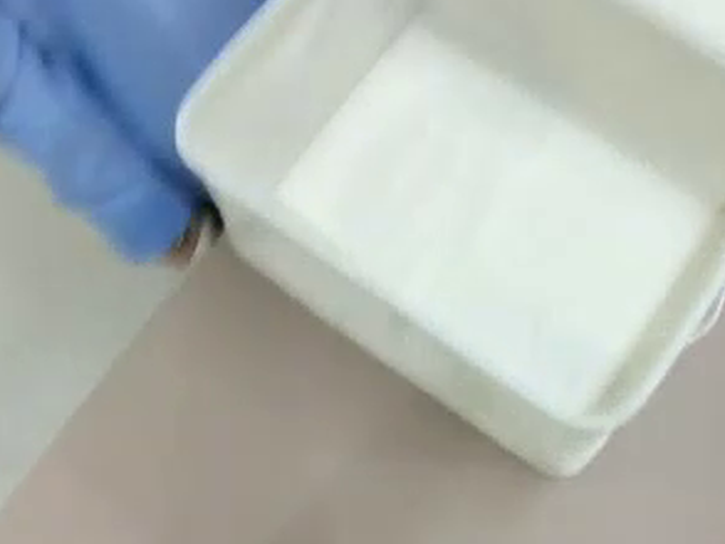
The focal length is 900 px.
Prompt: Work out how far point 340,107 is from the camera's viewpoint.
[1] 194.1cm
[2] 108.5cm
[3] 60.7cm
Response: [3]

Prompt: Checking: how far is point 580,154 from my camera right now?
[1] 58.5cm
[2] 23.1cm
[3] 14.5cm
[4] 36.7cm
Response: [1]

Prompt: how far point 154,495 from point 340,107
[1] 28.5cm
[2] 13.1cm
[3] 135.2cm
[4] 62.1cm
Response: [1]

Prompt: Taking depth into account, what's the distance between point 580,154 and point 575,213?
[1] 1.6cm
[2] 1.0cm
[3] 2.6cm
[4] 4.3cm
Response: [4]

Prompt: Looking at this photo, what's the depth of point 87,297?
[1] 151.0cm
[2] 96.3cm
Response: [1]

